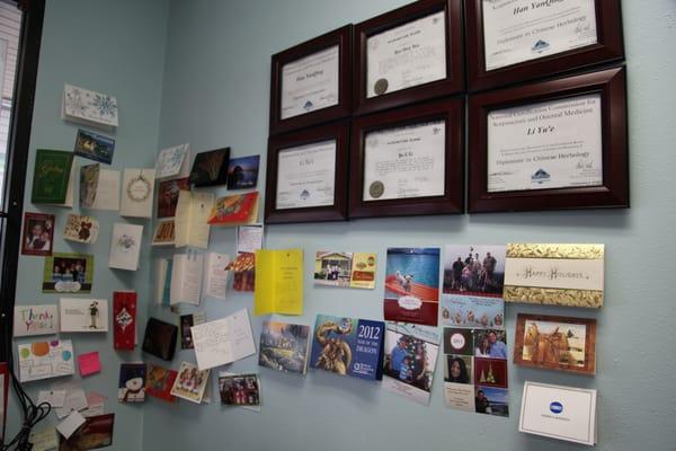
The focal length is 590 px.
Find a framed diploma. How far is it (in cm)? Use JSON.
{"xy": [550, 144], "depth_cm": 123.6}
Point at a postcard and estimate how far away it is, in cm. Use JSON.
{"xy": [554, 274], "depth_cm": 119.8}
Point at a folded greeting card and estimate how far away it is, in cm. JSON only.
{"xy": [278, 282], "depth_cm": 166.8}
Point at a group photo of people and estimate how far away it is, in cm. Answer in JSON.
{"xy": [474, 270], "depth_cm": 131.0}
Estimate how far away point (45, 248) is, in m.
1.84
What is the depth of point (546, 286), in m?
1.20
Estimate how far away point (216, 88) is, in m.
1.99
